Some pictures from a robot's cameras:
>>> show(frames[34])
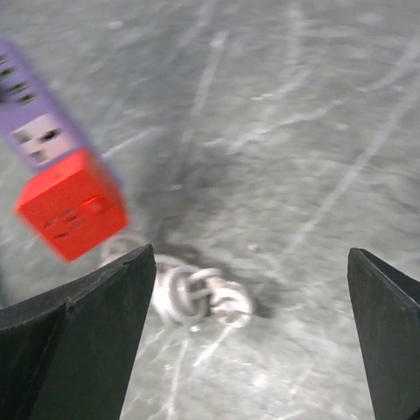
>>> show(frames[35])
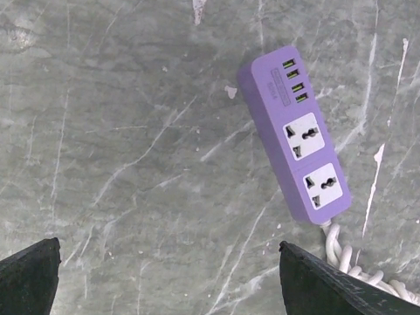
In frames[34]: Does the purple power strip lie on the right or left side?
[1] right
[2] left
2
